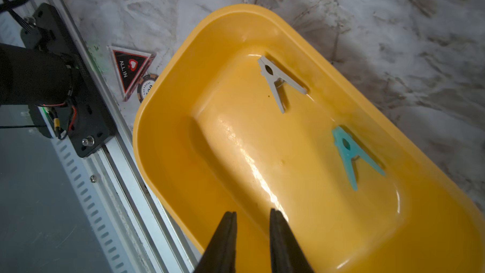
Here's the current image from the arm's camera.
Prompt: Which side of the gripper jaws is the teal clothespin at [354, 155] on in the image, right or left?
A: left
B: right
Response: B: right

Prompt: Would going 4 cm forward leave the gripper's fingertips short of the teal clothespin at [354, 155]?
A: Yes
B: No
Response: A: Yes

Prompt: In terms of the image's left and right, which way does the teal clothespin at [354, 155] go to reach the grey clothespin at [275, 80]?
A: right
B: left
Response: B: left

